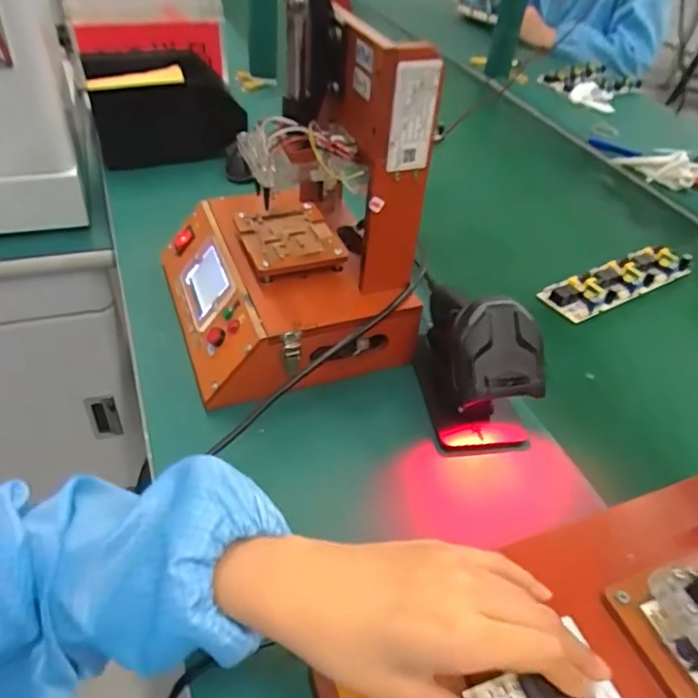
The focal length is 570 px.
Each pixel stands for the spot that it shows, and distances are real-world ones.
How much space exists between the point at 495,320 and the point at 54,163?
24.77 inches

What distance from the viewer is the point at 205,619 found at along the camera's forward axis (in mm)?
272

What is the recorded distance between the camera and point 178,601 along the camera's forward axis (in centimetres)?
26.8

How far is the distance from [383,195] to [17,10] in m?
0.59

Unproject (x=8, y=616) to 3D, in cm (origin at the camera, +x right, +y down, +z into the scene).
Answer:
(-18.8, 14.8, 30.9)

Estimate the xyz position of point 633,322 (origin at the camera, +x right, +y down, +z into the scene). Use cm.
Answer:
(34.7, -3.2, 70.0)

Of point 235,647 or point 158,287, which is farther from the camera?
point 158,287

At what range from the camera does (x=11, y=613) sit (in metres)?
0.31

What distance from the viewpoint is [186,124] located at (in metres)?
0.80

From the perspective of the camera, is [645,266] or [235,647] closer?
[235,647]

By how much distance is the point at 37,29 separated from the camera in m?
0.73

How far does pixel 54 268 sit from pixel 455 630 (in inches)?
30.00

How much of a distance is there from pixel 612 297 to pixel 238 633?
0.60m

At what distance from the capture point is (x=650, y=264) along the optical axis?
761mm

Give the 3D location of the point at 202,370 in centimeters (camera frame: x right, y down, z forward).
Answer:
(-13.6, 2.0, 53.0)

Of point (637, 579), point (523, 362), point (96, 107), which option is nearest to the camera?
point (637, 579)

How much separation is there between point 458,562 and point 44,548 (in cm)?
23.7

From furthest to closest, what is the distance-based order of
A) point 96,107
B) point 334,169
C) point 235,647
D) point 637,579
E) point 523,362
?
point 96,107, point 334,169, point 523,362, point 637,579, point 235,647

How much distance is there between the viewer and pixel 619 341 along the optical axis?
0.67 meters

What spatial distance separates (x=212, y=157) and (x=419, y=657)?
2.658ft

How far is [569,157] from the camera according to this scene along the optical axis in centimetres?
102.2

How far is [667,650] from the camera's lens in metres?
0.29

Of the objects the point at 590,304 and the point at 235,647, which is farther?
the point at 590,304
